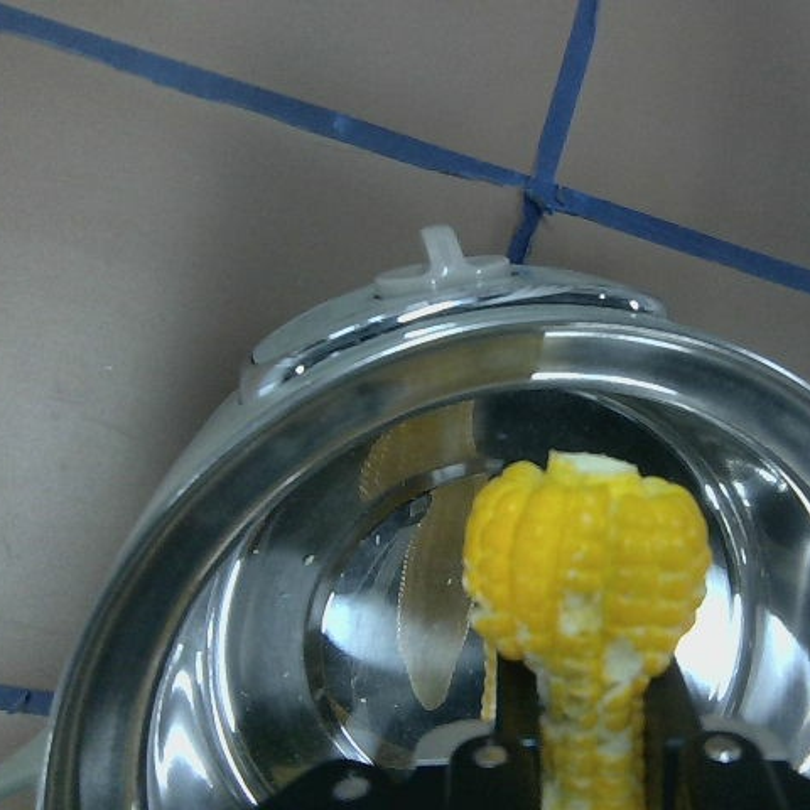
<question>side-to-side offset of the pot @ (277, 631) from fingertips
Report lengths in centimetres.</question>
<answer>Close to 9.7 centimetres left.</answer>
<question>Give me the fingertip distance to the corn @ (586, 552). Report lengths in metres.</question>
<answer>That's about 0.038 metres.</answer>
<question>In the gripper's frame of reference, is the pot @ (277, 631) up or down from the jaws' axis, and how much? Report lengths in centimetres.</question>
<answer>Move the gripper 3.1 centimetres down.</answer>
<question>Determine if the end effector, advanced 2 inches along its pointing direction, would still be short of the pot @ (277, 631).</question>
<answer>Yes.</answer>
